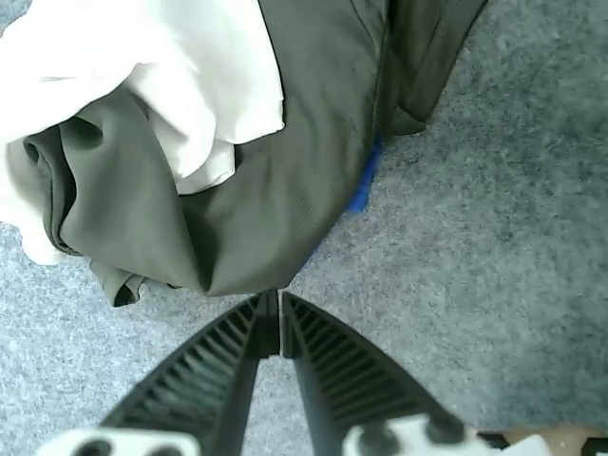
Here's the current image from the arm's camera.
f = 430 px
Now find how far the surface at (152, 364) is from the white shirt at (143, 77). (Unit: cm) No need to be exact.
20
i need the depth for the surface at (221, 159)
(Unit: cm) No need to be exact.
21
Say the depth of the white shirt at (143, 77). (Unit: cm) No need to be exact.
19
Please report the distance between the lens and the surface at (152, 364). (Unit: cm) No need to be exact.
30
